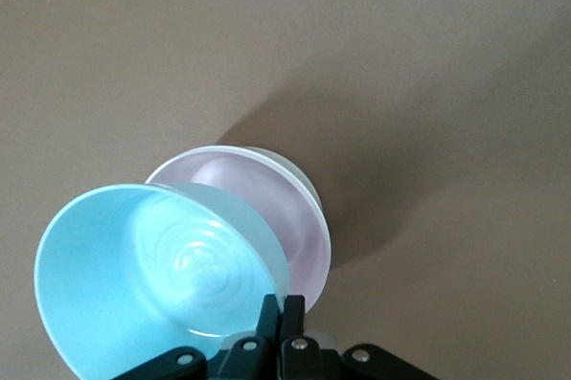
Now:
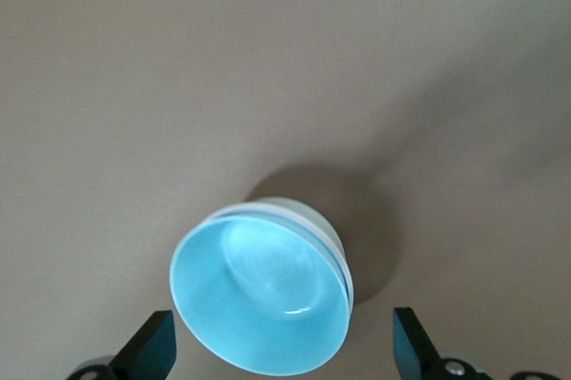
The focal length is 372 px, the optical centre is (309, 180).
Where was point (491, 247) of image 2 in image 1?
[489, 199]
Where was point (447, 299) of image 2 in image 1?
[441, 258]
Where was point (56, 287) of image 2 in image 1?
[12, 257]
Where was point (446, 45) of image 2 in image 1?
out of view
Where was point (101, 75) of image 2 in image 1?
[51, 9]
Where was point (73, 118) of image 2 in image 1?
[22, 61]
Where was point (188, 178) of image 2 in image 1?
[155, 129]
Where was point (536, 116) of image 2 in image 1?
[541, 47]
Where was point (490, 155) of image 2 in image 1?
[489, 94]
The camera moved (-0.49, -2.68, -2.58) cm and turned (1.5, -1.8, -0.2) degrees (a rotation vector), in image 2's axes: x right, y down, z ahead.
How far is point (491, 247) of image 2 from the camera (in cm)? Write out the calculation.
In image 1: (489, 199)
Lens distortion: small
Without the rotation = (489, 199) rotated by (-1.5, 1.8, 0.2) degrees = (504, 210)
Parallax in y = 210 − 247 = -37 px
Pixels from centre = 210 − 180 = 30 px
Depth = (focal length × move down − pixels from centre × move ahead) / parallax = (372 × (-2.68) − 30 × (-2.58)) / (-37) = (-996.96 − (-77.4)) / (-37) = -919.56 / (-37) = 24.9 cm
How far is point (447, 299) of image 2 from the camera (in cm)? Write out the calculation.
In image 1: (441, 258)
Lens distortion: small
Without the rotation = (441, 258) rotated by (-1.5, 1.8, 0.2) degrees = (455, 270)
Parallax in y = 270 − 299 = -29 px
Pixels from centre = 270 − 180 = 90 px
Depth = (focal length × move down − pixels from centre × move ahead) / parallax = (372 × (-2.68) − 90 × (-2.58)) / (-29) = (-996.96 − (-232.2)) / (-29) = -764.76 / (-29) = 26.4 cm
